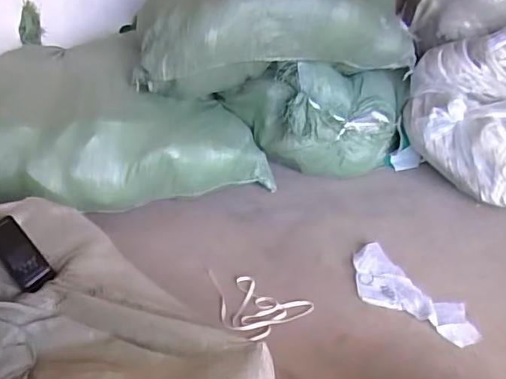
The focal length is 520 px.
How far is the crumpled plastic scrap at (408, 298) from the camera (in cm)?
101.7
